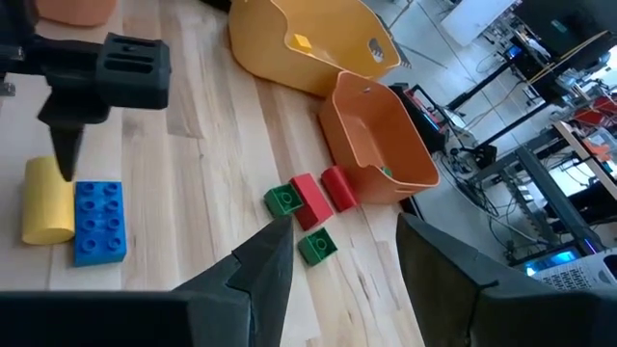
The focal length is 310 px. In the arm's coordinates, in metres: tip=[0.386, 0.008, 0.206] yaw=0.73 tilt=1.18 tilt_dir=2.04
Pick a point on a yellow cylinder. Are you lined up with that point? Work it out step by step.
Yellow cylinder: pixel (48, 225)
Going straight down, the gripper lands: below the image
Error right in the image: about -0.119 m
Error up in the image: about 0.057 m
Image right, in the arm's axes = (cos(yaw), sin(yaw)) = (cos(0.73), sin(0.73)) = (0.745, 0.667)
Image up, in the arm's axes = (-sin(yaw), cos(yaw)) = (-0.667, 0.745)
Move = error right * image right + error up * image up = -0.119 * (0.745, 0.667) + 0.057 * (-0.667, 0.745) = (-0.127, -0.037) m
Goal = tip + move = (0.386, 0.008) + (-0.127, -0.037) = (0.259, -0.029) m
Distance to move = sqrt((-0.127)^2 + (-0.037)^2) = 0.132 m
Lined up (within 0.02 m)? 0.132 >= 0.02, so no
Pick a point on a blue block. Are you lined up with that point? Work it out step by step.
Blue block: pixel (99, 206)
Going straight down, the gripper lands: below the image
Error right in the image: about -0.098 m
Error up in the image: about 0.085 m
Image right, in the arm's axes = (cos(yaw), sin(yaw)) = (cos(0.73), sin(0.73)) = (0.745, 0.667)
Image up, in the arm's axes = (-sin(yaw), cos(yaw)) = (-0.667, 0.745)
Move = error right * image right + error up * image up = -0.098 * (0.745, 0.667) + 0.085 * (-0.667, 0.745) = (-0.130, -0.002) m
Goal = tip + move = (0.386, 0.008) + (-0.130, -0.002) = (0.256, 0.006) m
Distance to move = sqrt((-0.130)^2 + (-0.002)^2) = 0.130 m
Lined up (within 0.02 m)? 0.130 >= 0.02, so no
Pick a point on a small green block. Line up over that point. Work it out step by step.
Small green block: pixel (315, 246)
Going straight down, the gripper lands: below the image
Error right in the image: about 0.107 m
Error up in the image: about 0.115 m
Image right, in the arm's axes = (cos(yaw), sin(yaw)) = (cos(0.73), sin(0.73)) = (0.745, 0.667)
Image up, in the arm's axes = (-sin(yaw), cos(yaw)) = (-0.667, 0.745)
Move = error right * image right + error up * image up = 0.107 * (0.745, 0.667) + 0.115 * (-0.667, 0.745) = (0.003, 0.157) m
Goal = tip + move = (0.386, 0.008) + (0.003, 0.157) = (0.389, 0.165) m
Distance to move = sqrt(0.003^2 + 0.157^2) = 0.157 m
Lined up before moving (within 0.02 m)? 0.157 >= 0.02, so no
